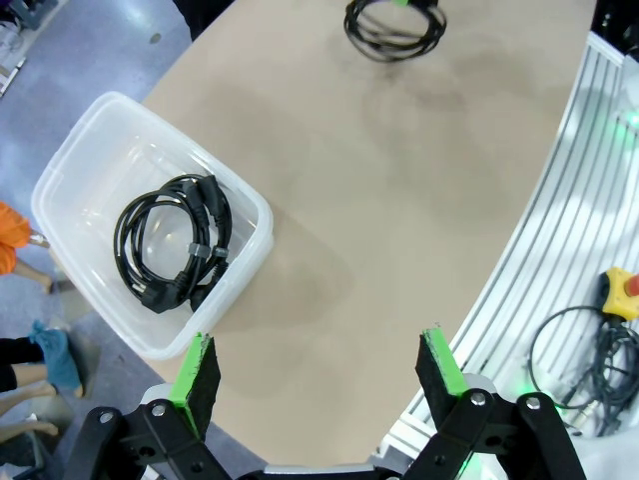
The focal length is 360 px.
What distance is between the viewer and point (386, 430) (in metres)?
0.398

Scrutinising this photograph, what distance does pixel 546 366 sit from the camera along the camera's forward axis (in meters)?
0.513

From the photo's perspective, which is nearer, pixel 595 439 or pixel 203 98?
pixel 595 439

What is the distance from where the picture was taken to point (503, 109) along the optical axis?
17.99 inches

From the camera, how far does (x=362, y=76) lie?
1.614 ft

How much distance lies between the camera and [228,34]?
54.3 cm

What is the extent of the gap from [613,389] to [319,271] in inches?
22.92

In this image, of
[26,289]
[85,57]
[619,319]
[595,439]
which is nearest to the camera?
[595,439]

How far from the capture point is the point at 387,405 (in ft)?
1.327

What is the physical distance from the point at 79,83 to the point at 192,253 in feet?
7.127

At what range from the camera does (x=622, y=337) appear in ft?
1.534

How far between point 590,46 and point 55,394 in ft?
8.159

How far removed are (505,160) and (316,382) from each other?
15.18 inches

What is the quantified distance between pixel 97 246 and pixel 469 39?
666 millimetres

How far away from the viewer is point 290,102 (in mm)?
497

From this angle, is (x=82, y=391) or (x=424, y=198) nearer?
(x=424, y=198)

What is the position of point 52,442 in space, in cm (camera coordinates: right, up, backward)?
(-141.3, -104.2, -134.5)

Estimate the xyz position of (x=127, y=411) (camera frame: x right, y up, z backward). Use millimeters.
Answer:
(-833, -721, -1320)

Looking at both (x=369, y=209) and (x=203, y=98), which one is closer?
(x=369, y=209)

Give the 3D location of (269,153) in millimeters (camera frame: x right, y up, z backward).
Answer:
(-67, 128, -485)

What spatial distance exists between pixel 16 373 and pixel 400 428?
145.9 cm

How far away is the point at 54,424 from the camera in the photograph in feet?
4.478

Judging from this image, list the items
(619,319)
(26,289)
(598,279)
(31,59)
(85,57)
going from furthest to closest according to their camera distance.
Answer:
(31,59), (85,57), (26,289), (598,279), (619,319)
